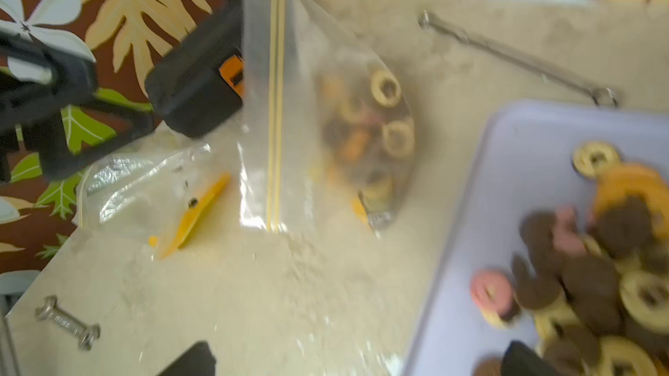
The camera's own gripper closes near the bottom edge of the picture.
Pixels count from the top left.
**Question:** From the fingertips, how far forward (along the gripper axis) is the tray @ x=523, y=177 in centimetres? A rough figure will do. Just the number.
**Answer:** 18

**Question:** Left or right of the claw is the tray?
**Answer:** right

